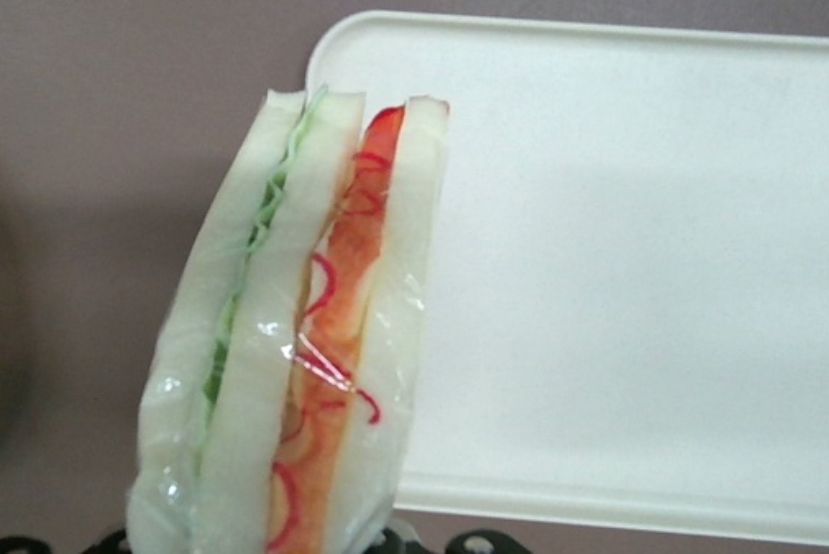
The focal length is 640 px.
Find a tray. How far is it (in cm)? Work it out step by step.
Location: (645, 354)
Edges: (573, 521), (604, 27)
Size in the image = √((604 − 573)² + (521 − 27)²) = 495 px
Actual size ≈ 27.2 cm
Depth = focal length × actual size / size in the image = 640 × 27.2 / 495 = 35.2 cm
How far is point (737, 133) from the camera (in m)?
0.312
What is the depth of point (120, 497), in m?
0.394
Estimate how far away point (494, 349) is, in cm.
34.9
